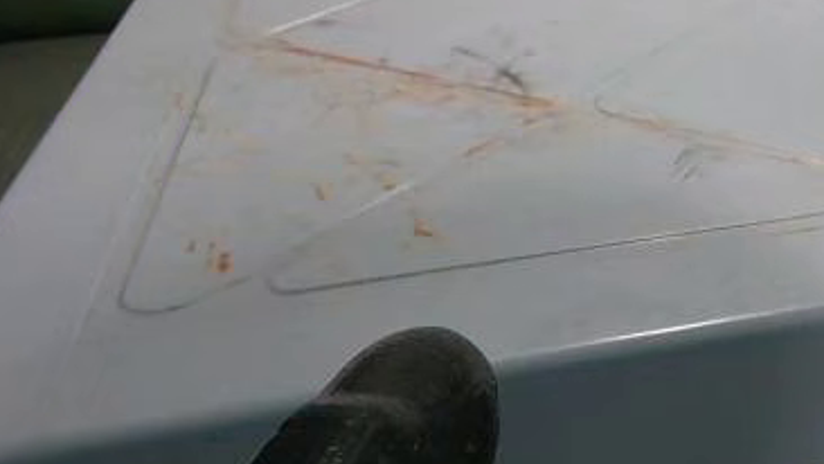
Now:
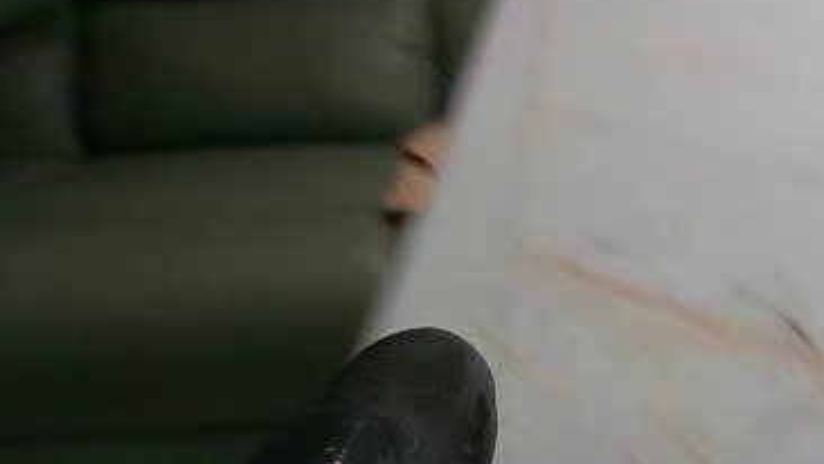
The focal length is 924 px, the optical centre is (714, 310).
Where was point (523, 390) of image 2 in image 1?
[209, 144]
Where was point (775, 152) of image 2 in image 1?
out of view
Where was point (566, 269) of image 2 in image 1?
[277, 44]
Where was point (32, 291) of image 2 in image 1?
out of view
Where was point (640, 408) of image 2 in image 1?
[331, 148]
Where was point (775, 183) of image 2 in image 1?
out of view
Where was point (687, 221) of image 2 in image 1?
out of view
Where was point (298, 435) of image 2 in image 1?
on the gripper
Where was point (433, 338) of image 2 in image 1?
on the gripper
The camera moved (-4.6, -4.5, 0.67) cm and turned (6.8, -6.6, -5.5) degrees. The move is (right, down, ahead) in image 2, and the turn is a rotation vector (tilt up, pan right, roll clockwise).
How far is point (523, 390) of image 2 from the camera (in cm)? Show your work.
Match in image 1: (209, 144)
Lens distortion: small
With the camera's turn undone = (209, 144) rotated by (-6.8, 6.6, 5.5) degrees = (358, 222)
Disparity in y = 222 - 390 = -168 px
Pixels from centre = 222 - 310 = -88 px
Depth = (focal length · move down - pixels from centre · move ahead) / disparity = (924 · (-4.5) - (-88) · 0.67) / (-168) = (-4158 - (-58.96)) / (-168) = -4099.04 / (-168) = 24.4 cm
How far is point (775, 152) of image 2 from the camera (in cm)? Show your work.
Match in image 1: out of view, so can't triangulate
Depth ≈ 39.3 cm
